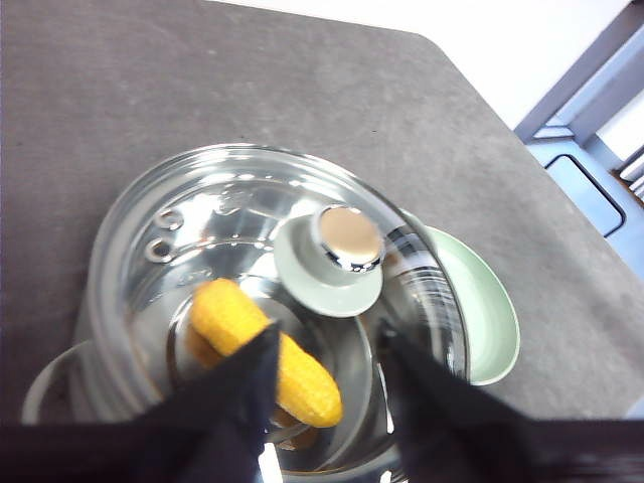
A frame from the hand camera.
Tell me how far into the scene the point at (480, 38) sits, measured from the camera. Round it. Spell it out. one hundred nineteen centimetres
Can you estimate how far the point at (231, 456) is from the point at (68, 239)? Round it. Spell it out. thirty-six centimetres
Which is nearest the camera out of the point at (463, 238) and the point at (231, 456)? the point at (231, 456)
